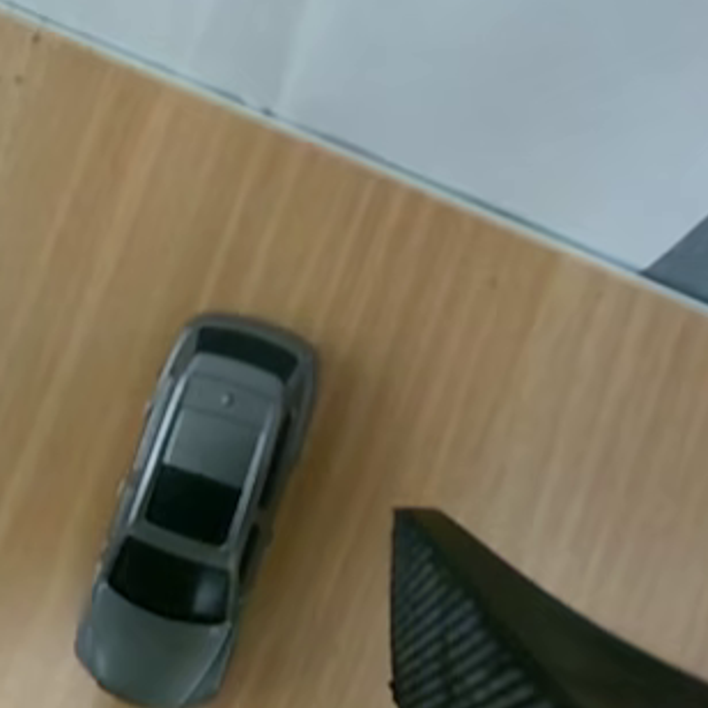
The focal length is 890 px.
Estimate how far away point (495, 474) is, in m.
0.163
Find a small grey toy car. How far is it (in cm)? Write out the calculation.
Pixel: (191, 509)
Edge pixels: (132, 702), (260, 323)
Span in pixels = √((260 - 132)² + (702 - 323)²) = 400 px
Real span ≈ 6.6 cm
Distance = focal length × real span / span in pixels = 890 × 6.6 / 400 = 14.7 cm
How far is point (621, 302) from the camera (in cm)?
16.6
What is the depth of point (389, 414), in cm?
16.4
